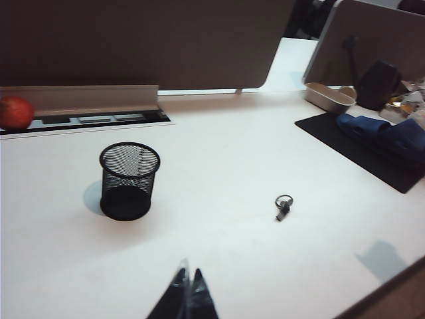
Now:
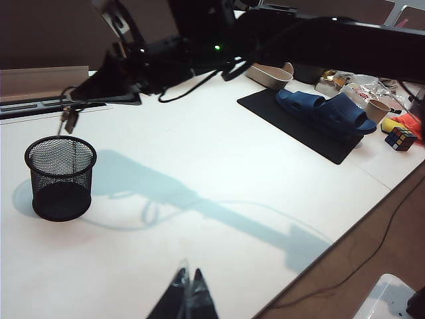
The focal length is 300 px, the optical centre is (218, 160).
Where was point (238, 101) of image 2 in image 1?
[296, 123]
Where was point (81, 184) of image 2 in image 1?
[143, 189]
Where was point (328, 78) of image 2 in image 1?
[394, 104]
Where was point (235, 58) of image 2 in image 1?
moved
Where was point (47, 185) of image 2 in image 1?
[115, 186]
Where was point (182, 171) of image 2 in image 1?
[236, 186]
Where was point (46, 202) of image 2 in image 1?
[112, 201]
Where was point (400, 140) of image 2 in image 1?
out of view
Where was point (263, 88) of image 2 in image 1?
[323, 111]
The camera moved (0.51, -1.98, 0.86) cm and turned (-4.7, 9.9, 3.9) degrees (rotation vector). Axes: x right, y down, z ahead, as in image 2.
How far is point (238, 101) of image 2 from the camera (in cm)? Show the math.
In image 1: (296, 123)
Lens distortion: small
With the camera's turn undone = (296, 123) rotated by (4.7, -9.9, -3.9) degrees = (240, 96)
Parallax in y = 96 - 101 = -5 px, too small to triangulate
Depth ~ 96.3 cm
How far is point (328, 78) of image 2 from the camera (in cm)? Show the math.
In image 1: (394, 104)
Lens distortion: small
With the camera's turn undone = (394, 104) rotated by (4.7, -9.9, -3.9) degrees = (328, 74)
Parallax in y = 74 - 78 = -4 px, too small to triangulate
Depth ~ 128.6 cm
